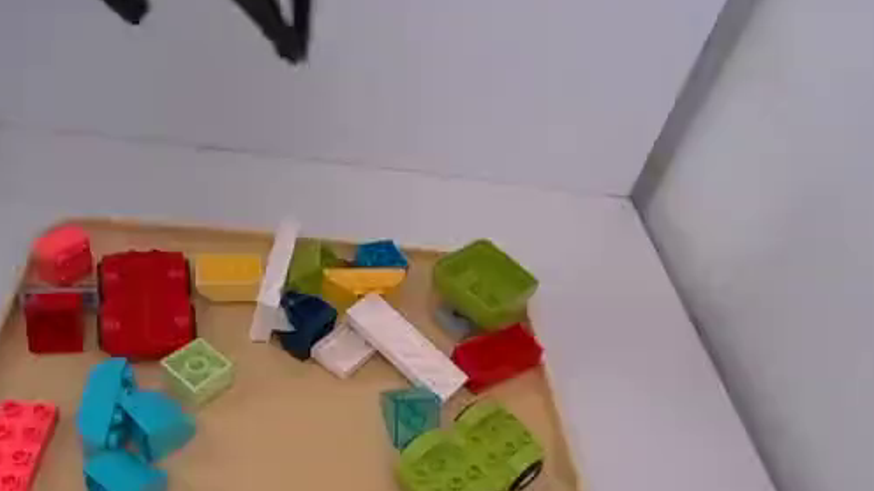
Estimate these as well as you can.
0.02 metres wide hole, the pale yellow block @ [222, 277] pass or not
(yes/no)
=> No.
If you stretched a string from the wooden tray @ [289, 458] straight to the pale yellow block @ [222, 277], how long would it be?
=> Approximately 0.150 metres.
